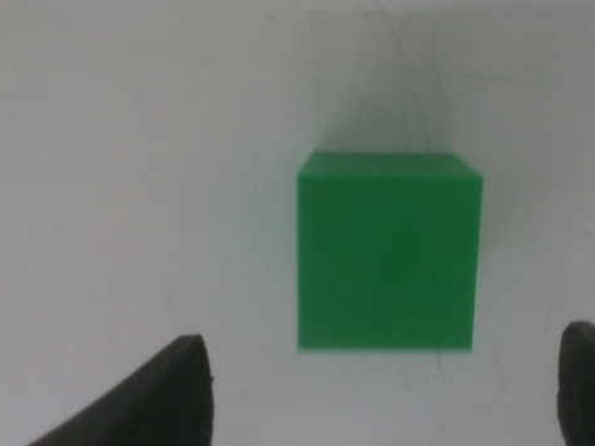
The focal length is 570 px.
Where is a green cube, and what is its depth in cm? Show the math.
Pixel: (389, 204)
Edges: (299, 250), (477, 251)
Size in the image = √((477 − 299)² + (251 − 250)²) = 178 px
Actual size ≈ 5.1 cm
Depth = focal length × actual size / size in the image = 570 × 5.1 / 178 = 16.3 cm
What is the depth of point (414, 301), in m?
0.16
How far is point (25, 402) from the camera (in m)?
0.21
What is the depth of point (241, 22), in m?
0.18
